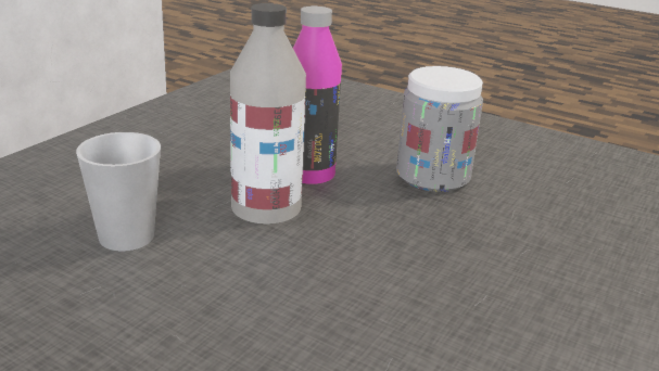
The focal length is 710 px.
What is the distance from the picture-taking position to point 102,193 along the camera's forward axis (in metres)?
0.577

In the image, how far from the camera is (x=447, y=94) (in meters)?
0.686

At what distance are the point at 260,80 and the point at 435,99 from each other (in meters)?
0.185

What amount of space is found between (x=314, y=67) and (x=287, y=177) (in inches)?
4.48

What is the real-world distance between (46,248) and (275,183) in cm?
20.6

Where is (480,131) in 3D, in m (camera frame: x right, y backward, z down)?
(0.186, -0.886, -0.067)

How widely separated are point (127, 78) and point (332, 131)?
0.578 meters

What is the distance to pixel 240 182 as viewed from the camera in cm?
65.2

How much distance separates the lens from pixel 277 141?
626 mm

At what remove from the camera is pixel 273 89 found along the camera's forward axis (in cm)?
60.2

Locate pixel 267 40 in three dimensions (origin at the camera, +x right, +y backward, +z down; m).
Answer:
(-0.053, -0.601, -0.123)

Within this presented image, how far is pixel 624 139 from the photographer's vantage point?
2747 mm

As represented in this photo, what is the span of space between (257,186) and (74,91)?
0.569m

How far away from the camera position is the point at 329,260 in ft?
2.013

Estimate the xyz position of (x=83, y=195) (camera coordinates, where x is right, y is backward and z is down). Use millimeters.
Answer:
(-241, -692, 10)

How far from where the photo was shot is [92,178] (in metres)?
0.572

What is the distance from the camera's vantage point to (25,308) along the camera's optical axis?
534 mm

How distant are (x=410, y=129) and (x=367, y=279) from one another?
0.190m
